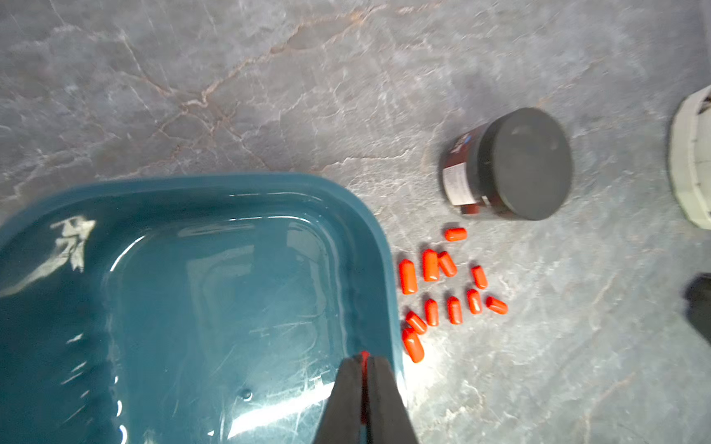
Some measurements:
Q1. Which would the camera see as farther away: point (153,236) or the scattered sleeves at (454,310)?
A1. the scattered sleeves at (454,310)

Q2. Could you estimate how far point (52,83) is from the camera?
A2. 0.155 meters

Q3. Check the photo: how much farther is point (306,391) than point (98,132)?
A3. 0.033 meters

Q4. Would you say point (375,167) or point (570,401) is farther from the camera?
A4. point (570,401)

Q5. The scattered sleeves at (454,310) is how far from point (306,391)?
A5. 0.124 meters

